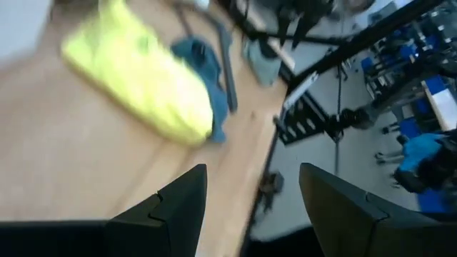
Fingertips to the blurred yellow cloth near x=139, y=88, what's the distance? [centimeters] Round it. Tell me briefly. -> 32 cm, roughly.
How far to the side of the end effector does the blue-teal cloth near x=201, y=60 lie? [centimeters] Round it. Tell me briefly. -> Something like 8 cm to the left.
vertical offset, wrist-cam image, gripper line to the blue-teal cloth near x=201, y=60
[centimeters] Round it. Tell me briefly. -> I'd say 3 cm up.
tcp to the blue-teal cloth near x=201, y=60 along the approach axis, how far
[centimeters] Round it. Tell me briefly. -> Estimated 43 cm.
